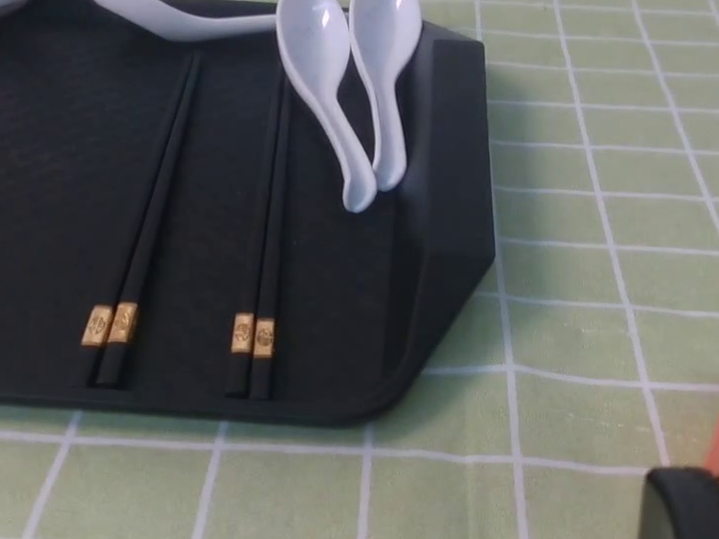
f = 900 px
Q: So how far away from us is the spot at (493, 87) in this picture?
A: 48.7 centimeters
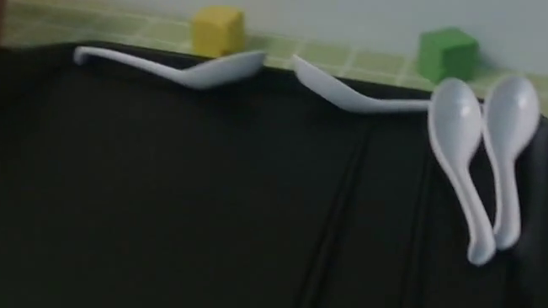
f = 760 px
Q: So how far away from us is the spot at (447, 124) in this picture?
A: 51.1 centimeters
